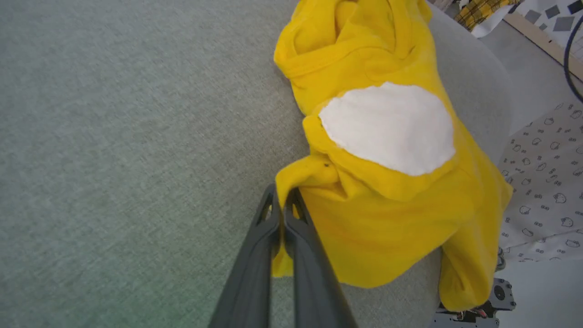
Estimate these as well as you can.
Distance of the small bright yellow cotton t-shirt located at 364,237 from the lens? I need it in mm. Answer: Approx. 120 millimetres.
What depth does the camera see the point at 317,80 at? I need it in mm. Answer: Approx. 158 millimetres.
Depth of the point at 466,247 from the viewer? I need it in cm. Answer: Approx. 14.4 centimetres.
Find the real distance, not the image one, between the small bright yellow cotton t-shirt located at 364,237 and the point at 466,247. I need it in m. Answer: Approx. 0.081 metres.
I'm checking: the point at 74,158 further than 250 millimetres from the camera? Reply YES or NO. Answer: NO.
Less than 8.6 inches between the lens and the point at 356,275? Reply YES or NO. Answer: YES.
